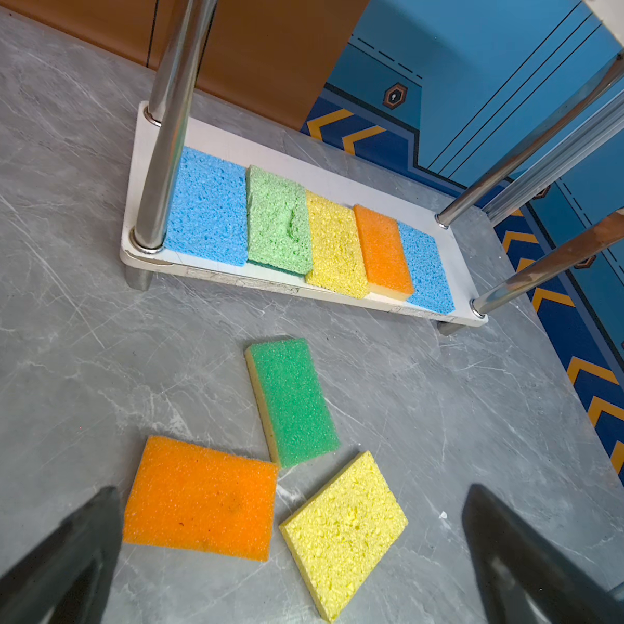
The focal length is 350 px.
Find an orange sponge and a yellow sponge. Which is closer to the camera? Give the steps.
Orange sponge: pixel (201, 492), depth ≈ 27.7 cm
Yellow sponge: pixel (340, 534), depth ≈ 32.0 cm
Depths: 27.7 < 32.0
Answer: orange sponge
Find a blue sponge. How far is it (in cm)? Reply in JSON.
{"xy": [208, 219], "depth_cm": 33.0}
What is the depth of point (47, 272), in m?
0.317
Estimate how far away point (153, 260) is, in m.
0.302
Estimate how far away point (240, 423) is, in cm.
33.9
